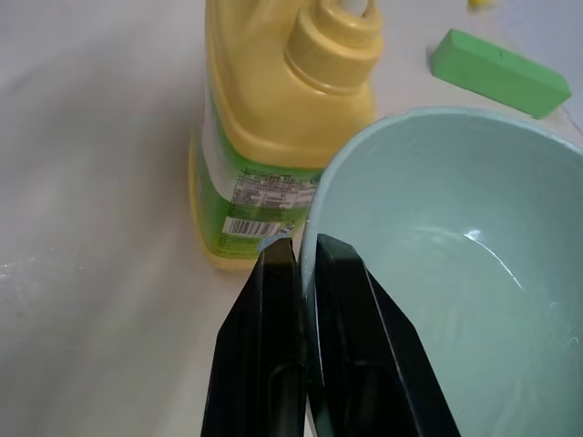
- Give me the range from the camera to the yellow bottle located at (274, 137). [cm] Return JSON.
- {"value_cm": 12.4}
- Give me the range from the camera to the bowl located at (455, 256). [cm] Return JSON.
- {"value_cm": 14.1}
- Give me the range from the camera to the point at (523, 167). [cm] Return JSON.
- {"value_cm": 12.5}
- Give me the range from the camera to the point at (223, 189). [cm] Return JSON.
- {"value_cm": 15.6}
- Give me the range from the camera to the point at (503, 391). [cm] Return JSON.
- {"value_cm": 12.5}
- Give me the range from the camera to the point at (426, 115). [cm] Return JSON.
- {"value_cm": 10.8}
